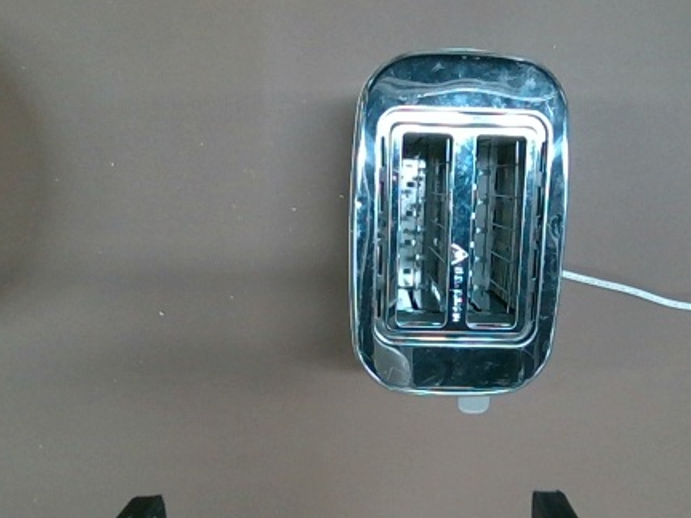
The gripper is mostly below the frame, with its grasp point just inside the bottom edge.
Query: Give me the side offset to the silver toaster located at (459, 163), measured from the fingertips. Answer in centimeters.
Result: Roughly 6.2 cm to the right for the silver toaster located at (459, 163).
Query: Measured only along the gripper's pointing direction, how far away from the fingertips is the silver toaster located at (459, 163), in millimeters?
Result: Still 289 mm.
